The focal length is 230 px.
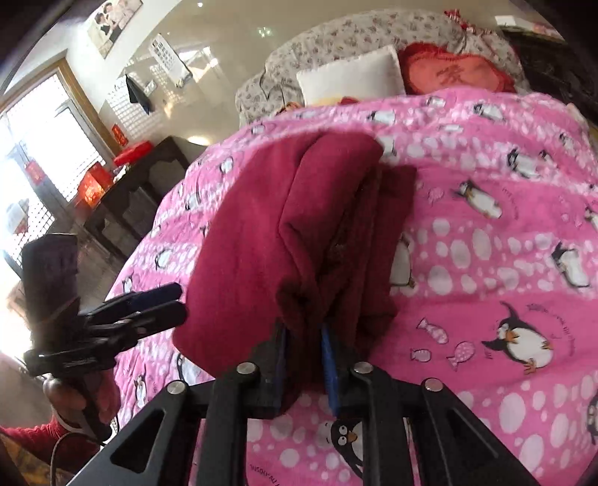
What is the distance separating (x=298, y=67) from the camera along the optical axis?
703mm

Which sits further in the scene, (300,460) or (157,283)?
(157,283)

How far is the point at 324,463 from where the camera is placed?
4.06 inches

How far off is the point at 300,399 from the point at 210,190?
0.401 meters

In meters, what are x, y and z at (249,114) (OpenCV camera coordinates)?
(-0.245, -0.725, 0.918)

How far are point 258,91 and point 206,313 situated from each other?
107.7 centimetres

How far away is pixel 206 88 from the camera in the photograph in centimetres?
109.4

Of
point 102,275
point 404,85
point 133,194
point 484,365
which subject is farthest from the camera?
point 133,194

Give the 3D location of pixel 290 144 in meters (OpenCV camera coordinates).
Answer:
(-0.010, -0.130, 0.223)

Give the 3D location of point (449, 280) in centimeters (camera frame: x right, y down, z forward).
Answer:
(10.9, 1.1, 14.3)

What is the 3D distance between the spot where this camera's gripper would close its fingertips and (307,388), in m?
0.047

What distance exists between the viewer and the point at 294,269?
5.08 inches

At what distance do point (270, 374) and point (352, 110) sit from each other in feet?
1.511

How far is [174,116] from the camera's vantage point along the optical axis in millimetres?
1338

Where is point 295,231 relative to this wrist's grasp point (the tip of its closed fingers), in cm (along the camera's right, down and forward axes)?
(-0.4, -5.6, 0.8)

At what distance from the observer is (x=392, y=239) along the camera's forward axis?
6.44 inches

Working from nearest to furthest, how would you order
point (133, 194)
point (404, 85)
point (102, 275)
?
point (404, 85), point (102, 275), point (133, 194)

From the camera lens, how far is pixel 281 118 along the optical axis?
0.471 meters

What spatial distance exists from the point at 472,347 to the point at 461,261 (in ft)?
0.215

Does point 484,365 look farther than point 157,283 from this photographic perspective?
No

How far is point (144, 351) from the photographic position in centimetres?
25.5

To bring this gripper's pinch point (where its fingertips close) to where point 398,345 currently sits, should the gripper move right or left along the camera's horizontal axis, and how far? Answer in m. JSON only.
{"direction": "right", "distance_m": 0.064}

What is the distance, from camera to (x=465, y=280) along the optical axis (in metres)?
0.137

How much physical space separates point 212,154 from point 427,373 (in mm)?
611

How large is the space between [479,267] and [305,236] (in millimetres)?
134

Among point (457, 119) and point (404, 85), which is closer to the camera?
point (457, 119)

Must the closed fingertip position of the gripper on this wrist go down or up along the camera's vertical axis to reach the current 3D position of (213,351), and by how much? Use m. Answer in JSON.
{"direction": "down", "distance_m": 0.029}
